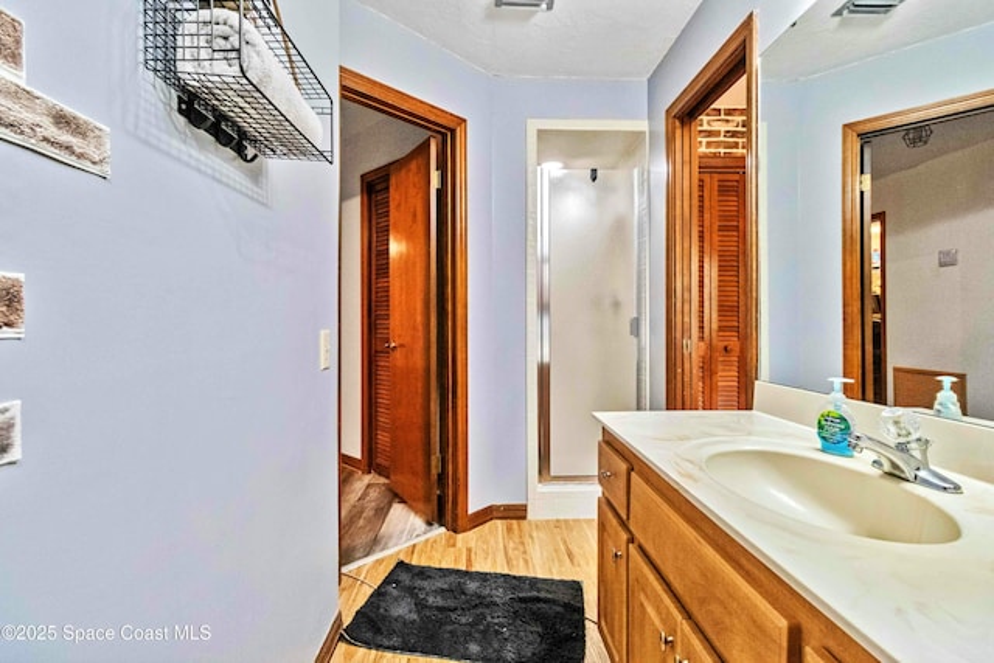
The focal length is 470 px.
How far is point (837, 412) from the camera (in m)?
1.089
